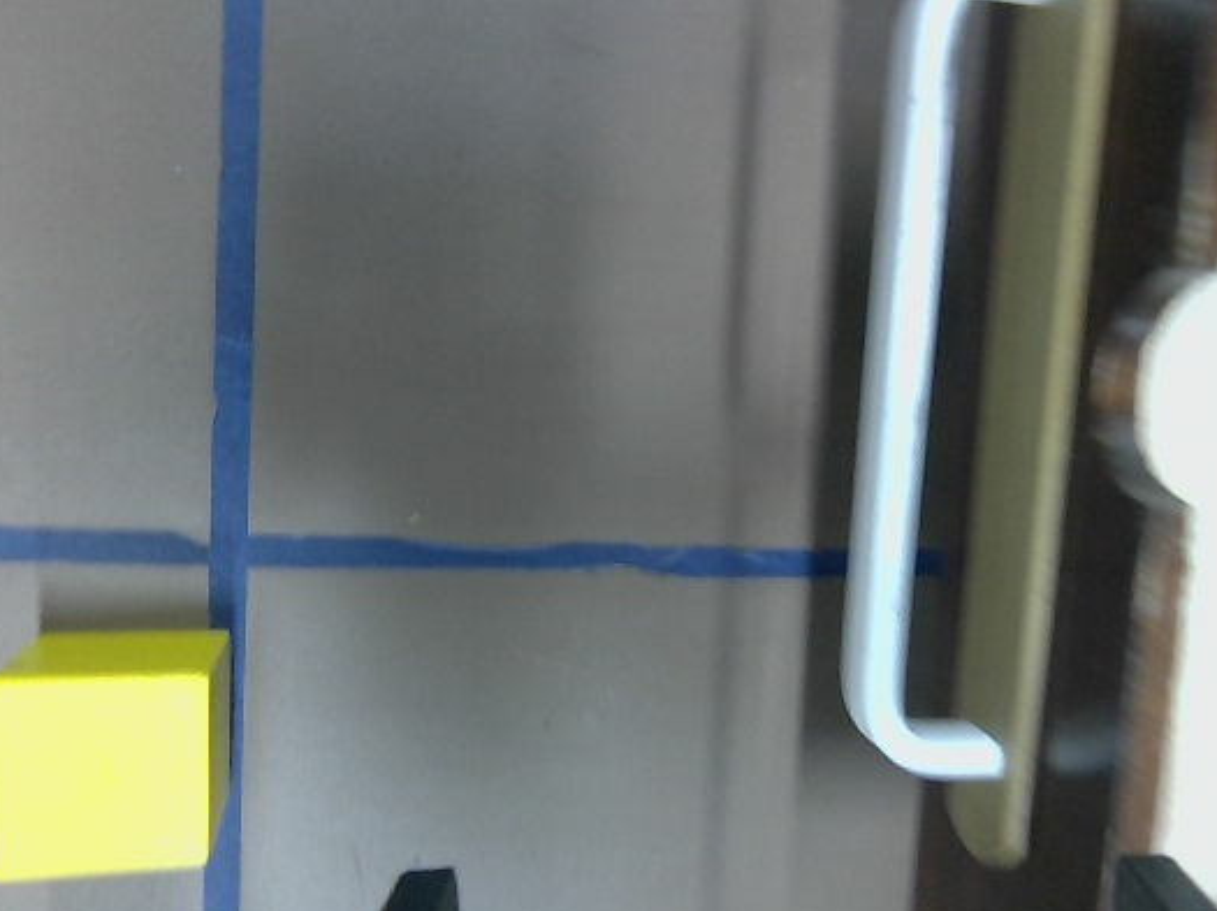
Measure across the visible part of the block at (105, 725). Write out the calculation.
True size ≈ 6.6 cm
Edges: (103, 634), (110, 873)
Size in the image = √((110 - 103)² + (873 - 634)²) = 239 px
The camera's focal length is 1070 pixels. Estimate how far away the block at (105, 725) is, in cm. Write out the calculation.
Depth = focal length × true size / size in the image = 1070 × 6.6 / 239 = 29.5 cm
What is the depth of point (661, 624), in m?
0.373
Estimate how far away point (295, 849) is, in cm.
34.6
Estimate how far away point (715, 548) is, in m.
0.374
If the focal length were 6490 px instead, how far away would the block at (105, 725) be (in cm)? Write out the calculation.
Depth = focal length × true size / size in the image = 6490 × 6.6 / 239 = 179.2 cm
